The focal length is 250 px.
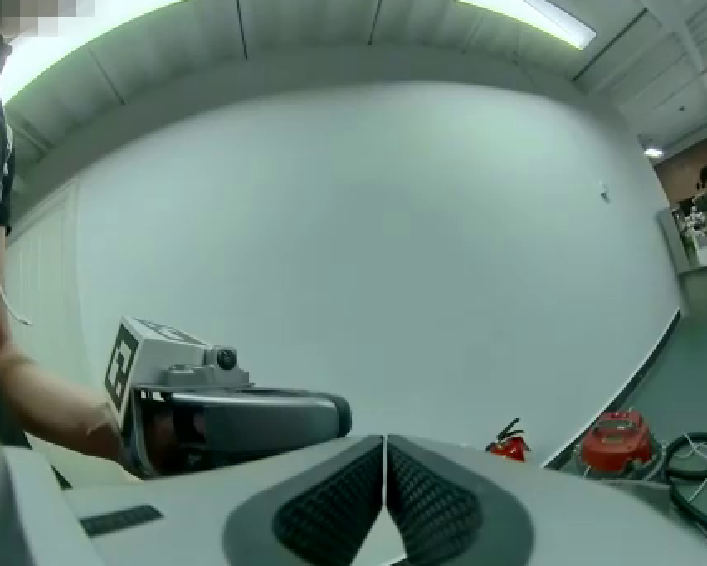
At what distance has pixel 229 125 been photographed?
1.030 meters

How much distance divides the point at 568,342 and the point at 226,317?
1.491m

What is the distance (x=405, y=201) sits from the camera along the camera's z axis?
1006mm

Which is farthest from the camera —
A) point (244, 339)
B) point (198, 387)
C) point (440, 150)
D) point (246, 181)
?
point (440, 150)

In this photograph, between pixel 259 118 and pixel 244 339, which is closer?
pixel 244 339

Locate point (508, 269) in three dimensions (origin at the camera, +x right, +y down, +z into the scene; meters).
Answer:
(0.681, -0.073, 0.980)

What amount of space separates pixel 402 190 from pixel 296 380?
0.853 metres

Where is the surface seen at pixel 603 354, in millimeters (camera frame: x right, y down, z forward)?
(1357, 356, 933)

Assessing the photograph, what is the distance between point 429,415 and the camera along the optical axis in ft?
2.622

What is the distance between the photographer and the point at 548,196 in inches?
44.40

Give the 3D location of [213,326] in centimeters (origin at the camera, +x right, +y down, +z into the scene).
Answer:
(-49.3, 14.1, 81.8)

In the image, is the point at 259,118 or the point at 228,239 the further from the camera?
the point at 259,118

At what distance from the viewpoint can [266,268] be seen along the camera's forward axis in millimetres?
885

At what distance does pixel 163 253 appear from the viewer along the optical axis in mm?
866

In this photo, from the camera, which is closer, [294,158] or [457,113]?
[294,158]

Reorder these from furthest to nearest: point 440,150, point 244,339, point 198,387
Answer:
point 440,150, point 244,339, point 198,387

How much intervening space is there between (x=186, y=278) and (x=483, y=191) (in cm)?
130.9

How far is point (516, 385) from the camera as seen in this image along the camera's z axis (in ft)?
2.796

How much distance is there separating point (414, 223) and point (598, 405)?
1.379 m

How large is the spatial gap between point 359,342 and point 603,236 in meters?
1.651

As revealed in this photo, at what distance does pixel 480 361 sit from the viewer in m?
0.867

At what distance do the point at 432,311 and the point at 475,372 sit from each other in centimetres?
30.1

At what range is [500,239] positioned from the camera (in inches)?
39.89
